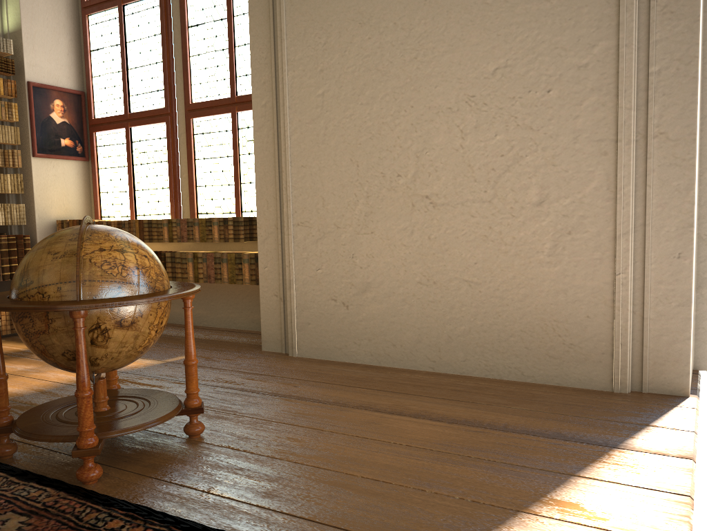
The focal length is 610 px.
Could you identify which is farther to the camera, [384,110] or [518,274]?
[384,110]

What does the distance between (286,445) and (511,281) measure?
2.36m

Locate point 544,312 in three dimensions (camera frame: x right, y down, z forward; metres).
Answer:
(1.54, 0.28, 4.95)

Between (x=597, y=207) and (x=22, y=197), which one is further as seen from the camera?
(x=22, y=197)

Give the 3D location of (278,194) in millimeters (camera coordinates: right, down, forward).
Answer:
(-766, -848, 6256)

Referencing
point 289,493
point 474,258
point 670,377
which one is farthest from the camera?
point 474,258

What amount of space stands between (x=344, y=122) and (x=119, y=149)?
4.43 meters

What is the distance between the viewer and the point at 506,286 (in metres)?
5.09

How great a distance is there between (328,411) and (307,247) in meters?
2.07

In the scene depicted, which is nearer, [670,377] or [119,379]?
[670,377]

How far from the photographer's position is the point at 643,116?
14.9 feet

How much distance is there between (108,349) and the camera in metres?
3.47

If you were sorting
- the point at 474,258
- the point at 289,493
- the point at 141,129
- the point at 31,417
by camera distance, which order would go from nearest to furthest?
the point at 289,493 < the point at 31,417 < the point at 474,258 < the point at 141,129

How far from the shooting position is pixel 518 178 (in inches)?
195

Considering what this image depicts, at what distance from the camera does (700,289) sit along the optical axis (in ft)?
17.2

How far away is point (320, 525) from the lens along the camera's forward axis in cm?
279

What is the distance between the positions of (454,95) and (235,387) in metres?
3.07

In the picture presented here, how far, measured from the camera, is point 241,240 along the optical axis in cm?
691

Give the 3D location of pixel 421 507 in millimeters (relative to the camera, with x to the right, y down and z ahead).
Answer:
(326, 1098, 2934)

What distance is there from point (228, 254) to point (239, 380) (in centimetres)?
208

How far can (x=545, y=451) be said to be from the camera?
11.7 ft

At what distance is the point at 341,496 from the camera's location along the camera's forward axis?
3.07 meters

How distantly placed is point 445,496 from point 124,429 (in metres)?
1.81
